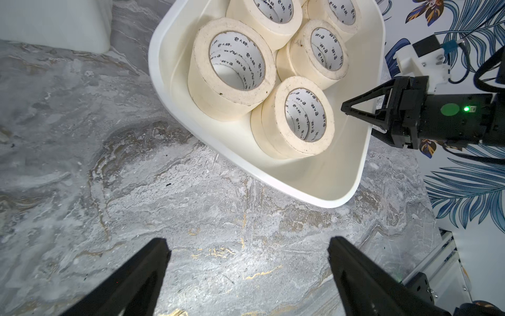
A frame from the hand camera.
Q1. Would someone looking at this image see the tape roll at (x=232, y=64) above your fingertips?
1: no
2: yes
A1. 2

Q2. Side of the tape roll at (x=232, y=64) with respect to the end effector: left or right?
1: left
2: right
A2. 1

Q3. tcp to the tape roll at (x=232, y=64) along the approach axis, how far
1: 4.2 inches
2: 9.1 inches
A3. 2

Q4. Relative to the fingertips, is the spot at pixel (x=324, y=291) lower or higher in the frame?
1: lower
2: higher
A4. 1

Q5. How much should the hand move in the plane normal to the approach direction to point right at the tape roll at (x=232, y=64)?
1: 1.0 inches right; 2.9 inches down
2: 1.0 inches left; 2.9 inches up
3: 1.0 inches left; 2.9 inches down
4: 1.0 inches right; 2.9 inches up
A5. 2

